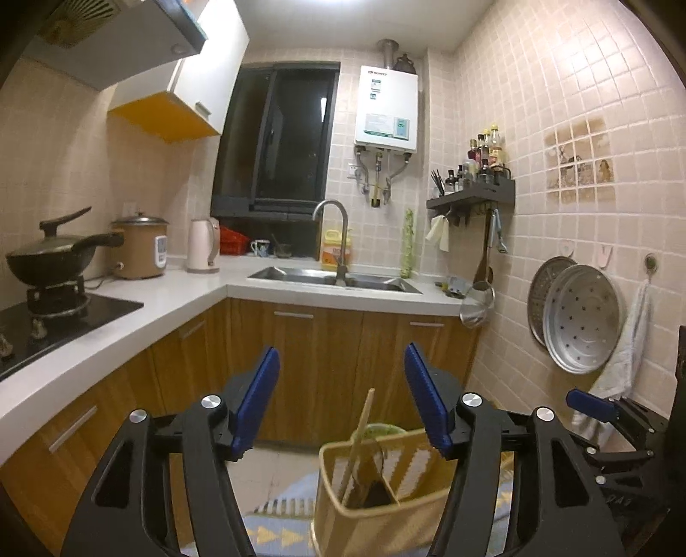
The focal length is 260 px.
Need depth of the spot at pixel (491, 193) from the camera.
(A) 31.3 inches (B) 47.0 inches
A
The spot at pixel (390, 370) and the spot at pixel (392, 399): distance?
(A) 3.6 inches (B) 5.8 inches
B
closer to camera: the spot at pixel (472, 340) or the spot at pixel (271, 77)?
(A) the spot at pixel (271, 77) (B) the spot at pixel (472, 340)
B
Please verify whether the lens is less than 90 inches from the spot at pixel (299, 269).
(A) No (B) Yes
B
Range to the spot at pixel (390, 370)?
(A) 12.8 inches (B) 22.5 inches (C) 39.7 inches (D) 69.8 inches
C
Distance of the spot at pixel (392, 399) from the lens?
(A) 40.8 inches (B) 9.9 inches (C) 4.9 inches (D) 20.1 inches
A
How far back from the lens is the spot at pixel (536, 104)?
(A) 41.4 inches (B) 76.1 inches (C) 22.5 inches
C
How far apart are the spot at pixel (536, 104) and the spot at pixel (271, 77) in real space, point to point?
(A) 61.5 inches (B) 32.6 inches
A
